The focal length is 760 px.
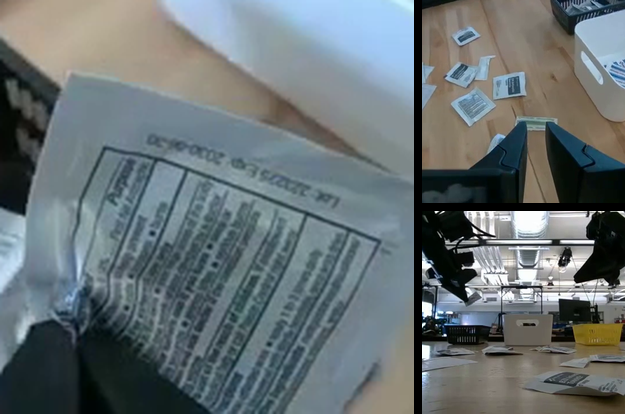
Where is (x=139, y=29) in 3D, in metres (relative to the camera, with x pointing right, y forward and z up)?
(-0.026, 0.290, 0.067)

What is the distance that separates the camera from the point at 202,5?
0.854 feet

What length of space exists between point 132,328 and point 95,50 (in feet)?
0.646

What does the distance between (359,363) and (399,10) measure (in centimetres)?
10.1

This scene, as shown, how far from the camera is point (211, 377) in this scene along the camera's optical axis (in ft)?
0.365

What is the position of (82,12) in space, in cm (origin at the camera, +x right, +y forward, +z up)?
(-4.8, 29.5, 7.6)

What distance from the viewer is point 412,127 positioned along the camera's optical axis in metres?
0.226

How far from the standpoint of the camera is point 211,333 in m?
0.110

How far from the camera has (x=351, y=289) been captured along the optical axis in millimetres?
113

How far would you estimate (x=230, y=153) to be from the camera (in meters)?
0.105

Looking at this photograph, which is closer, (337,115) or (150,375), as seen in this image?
(150,375)

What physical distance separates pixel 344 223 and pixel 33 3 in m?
0.223

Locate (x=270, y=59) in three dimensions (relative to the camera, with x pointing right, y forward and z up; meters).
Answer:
(0.019, 0.256, 0.047)

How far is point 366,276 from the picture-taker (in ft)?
0.371

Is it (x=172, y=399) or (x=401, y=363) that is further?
(x=401, y=363)

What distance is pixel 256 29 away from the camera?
0.246 metres

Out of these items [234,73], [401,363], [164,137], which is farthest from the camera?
[234,73]

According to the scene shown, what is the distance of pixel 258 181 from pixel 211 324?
0.069 ft

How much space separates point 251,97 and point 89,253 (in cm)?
17.7

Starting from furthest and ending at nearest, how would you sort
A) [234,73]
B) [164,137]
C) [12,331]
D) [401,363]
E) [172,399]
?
[234,73] > [401,363] > [12,331] > [164,137] > [172,399]

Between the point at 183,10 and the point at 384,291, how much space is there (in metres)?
0.182

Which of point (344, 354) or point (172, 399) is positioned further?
point (344, 354)

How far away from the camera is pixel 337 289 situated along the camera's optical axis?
0.368 feet
